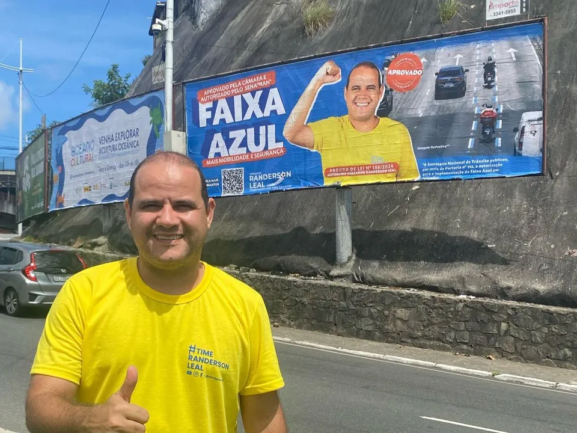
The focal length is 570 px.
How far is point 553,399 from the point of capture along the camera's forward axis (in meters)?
7.62

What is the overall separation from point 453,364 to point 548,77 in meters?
7.95

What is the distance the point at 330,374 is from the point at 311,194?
8.31 metres

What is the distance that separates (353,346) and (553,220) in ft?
15.9

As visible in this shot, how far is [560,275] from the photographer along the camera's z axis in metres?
10.7

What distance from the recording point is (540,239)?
11.5m

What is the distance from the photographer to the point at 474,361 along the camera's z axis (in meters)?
9.92

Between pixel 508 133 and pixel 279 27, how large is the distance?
43.2 feet

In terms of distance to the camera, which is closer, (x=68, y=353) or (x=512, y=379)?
(x=68, y=353)

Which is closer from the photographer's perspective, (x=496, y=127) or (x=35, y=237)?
(x=496, y=127)

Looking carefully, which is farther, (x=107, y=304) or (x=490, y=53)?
(x=490, y=53)

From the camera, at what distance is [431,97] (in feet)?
40.7

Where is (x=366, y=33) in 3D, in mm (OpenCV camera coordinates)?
(2475, -5801, 18261)

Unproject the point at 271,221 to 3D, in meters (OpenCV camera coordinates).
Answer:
(-0.48, 0.14, 16.05)

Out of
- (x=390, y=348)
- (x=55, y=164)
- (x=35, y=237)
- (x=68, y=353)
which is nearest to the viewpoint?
(x=68, y=353)

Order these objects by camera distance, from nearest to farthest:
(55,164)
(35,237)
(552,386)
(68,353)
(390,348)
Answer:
(68,353) < (552,386) < (390,348) < (55,164) < (35,237)

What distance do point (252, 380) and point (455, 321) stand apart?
9227 millimetres

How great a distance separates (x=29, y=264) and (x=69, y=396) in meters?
11.3

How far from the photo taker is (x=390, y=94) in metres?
12.8

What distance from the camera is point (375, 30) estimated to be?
18.2 meters

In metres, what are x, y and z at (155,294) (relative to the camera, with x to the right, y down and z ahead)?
(-0.46, 0.27, 2.00)

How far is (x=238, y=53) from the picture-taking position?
23.6 m

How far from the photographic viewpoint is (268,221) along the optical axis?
53.0ft
